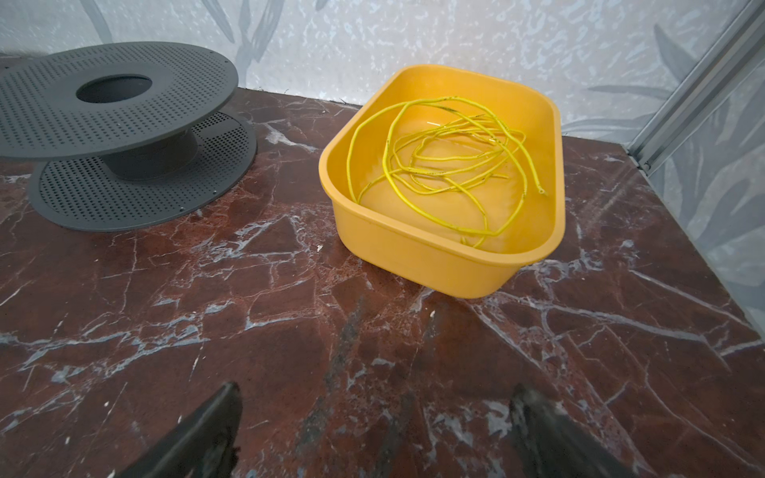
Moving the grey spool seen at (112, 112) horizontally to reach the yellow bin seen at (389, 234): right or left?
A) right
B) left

A

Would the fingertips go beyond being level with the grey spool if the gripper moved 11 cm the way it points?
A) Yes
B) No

B

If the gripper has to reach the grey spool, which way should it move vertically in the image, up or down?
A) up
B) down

A

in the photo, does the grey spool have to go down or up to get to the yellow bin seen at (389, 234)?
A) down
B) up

A

